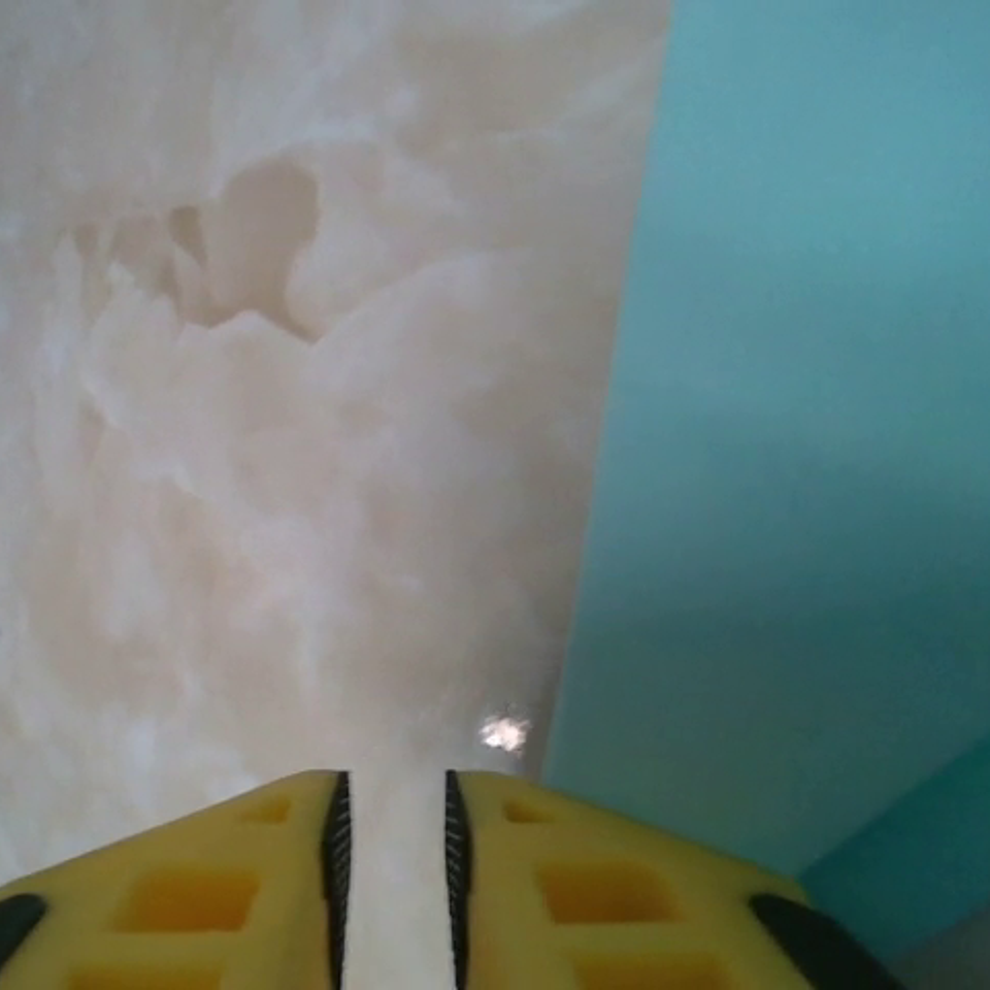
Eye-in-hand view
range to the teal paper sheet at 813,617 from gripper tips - 5 cm.
